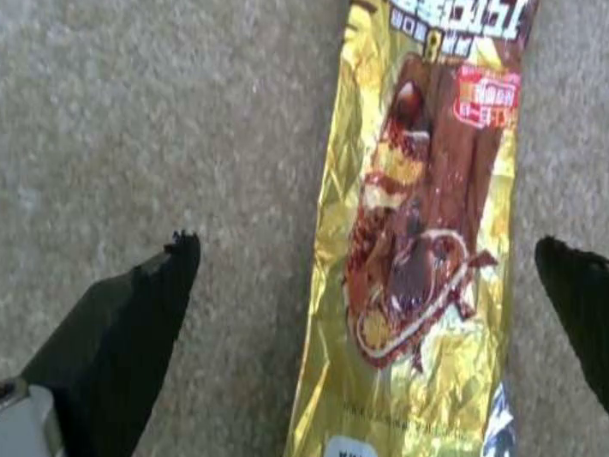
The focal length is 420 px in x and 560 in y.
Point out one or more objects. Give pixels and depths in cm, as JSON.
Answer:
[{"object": "wrapper", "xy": [426, 224], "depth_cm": 13.8}]

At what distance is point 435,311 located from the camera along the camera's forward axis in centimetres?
13.0

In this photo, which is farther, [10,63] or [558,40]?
[558,40]

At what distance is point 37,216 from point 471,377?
138mm

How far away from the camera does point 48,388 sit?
0.232 ft

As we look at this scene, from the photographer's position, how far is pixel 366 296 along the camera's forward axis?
0.127 meters

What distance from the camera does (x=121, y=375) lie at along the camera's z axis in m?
0.084

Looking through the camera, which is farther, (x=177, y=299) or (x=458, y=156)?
(x=458, y=156)

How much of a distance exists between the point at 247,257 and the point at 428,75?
0.081 metres

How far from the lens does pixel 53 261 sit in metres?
0.130

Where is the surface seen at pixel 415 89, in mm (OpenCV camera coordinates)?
(40, -37, 148)

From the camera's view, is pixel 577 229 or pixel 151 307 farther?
pixel 577 229

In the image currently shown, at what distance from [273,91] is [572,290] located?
10.6cm

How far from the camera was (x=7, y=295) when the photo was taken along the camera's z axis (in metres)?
0.127

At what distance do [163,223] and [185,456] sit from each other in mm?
54

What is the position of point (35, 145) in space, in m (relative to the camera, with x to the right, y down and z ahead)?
(-0.083, -0.019, 0.137)

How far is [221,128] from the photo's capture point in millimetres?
146

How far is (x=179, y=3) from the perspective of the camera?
155 millimetres
